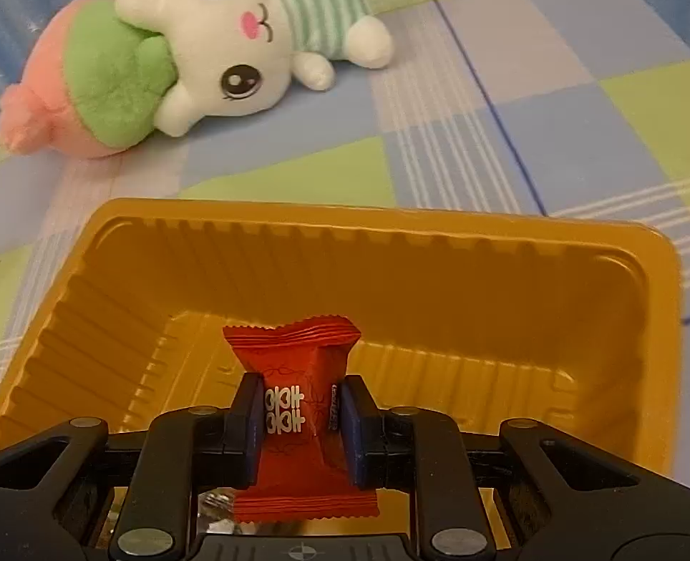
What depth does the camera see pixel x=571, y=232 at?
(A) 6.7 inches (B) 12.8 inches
A
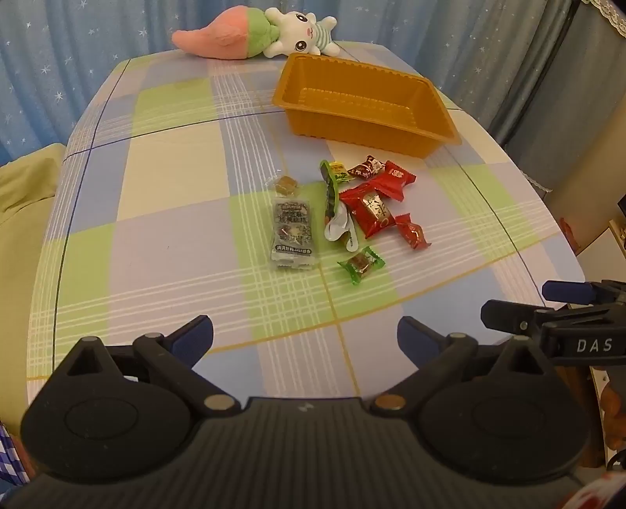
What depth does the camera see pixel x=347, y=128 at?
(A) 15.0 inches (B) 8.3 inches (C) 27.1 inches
A
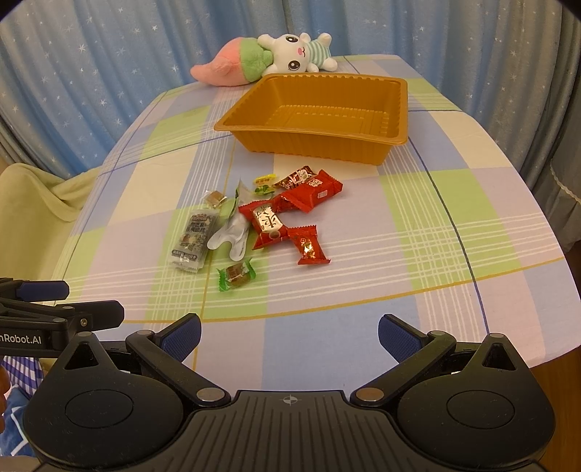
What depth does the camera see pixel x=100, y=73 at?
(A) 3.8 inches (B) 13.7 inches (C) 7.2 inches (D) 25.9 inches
D
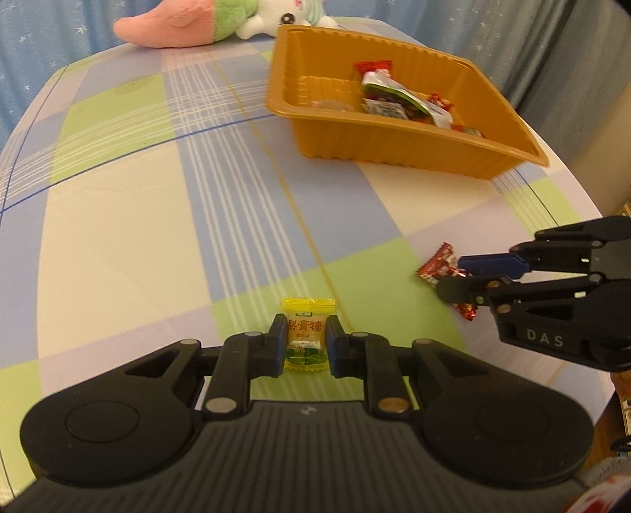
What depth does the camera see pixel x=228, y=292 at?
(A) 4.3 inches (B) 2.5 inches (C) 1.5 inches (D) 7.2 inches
D
